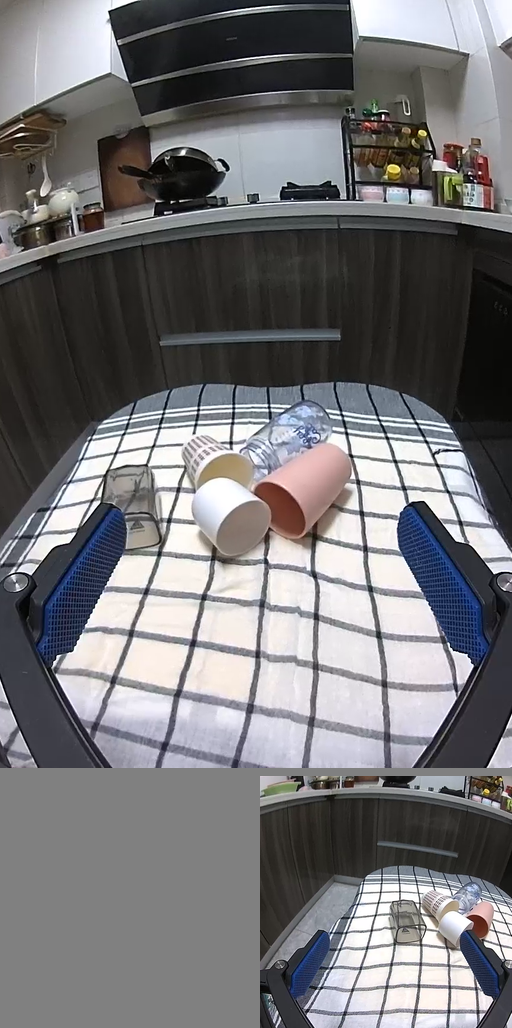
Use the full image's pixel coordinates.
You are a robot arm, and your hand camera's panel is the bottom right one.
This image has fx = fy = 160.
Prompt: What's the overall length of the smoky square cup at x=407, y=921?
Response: 10.2 centimeters

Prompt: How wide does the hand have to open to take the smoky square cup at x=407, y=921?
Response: 6.4 centimeters

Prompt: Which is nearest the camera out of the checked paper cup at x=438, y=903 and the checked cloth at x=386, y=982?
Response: the checked cloth

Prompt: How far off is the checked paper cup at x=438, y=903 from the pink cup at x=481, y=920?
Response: 12.0 centimeters

